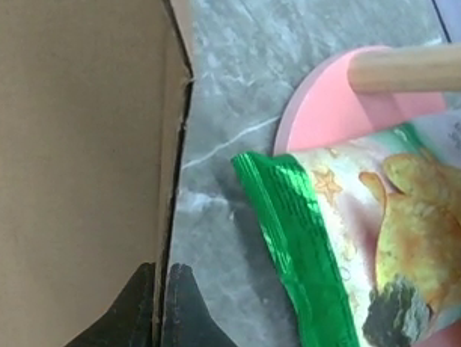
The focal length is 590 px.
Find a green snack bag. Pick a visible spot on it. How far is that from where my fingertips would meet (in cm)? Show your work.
Where the fingertips would meet: pixel (163, 278), depth ≈ 14.9 cm
Green snack bag: pixel (369, 219), depth ≈ 36.8 cm
Ahead = object depth − fingertip depth = 36.8 − 14.9 = 21.9 cm
Right of the fingertips ≈ 12.0 cm
Down from the fingertips ≈ -0.9 cm
Total distance = √(ahead² + right² + down²) = √(21.9² + 12.0² + (-0.9)²) = 25.0 cm
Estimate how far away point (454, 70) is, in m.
0.35
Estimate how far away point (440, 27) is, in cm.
50.9
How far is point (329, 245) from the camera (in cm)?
36.9
